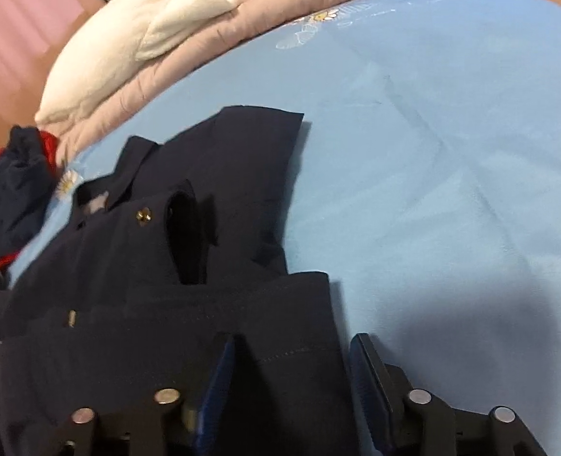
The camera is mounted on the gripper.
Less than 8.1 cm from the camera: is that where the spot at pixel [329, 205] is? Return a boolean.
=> False
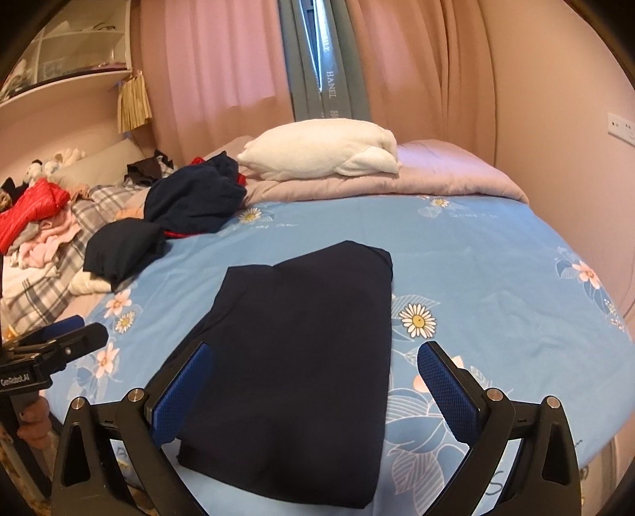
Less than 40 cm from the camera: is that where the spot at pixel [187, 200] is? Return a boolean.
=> False
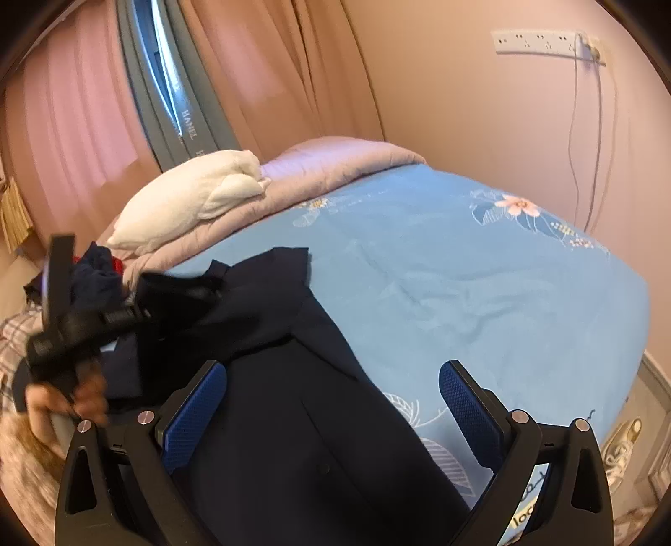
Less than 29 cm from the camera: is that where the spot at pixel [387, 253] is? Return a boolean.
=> False
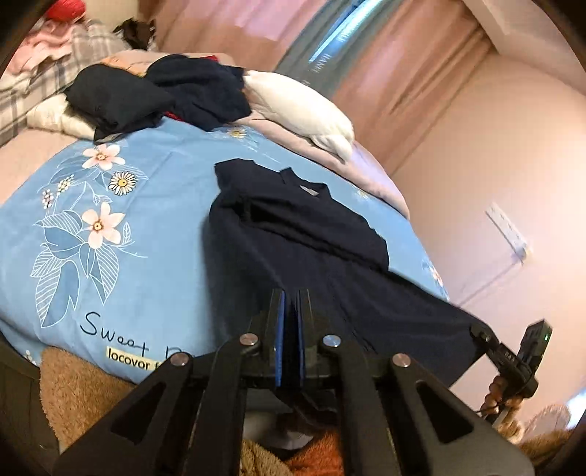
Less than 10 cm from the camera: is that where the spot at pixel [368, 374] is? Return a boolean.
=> True
